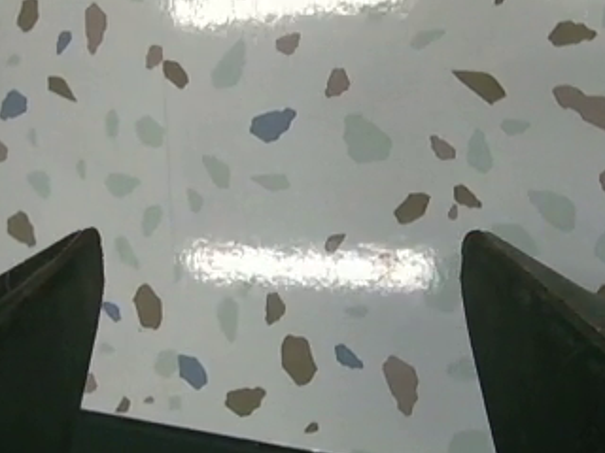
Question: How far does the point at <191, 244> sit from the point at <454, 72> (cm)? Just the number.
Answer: 12.3

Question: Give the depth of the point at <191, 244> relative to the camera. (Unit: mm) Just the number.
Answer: 297

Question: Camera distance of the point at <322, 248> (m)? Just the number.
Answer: 0.272

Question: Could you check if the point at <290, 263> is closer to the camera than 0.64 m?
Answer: Yes

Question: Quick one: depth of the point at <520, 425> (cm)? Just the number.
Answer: 11.6

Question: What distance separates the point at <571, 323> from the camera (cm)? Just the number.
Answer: 9.7

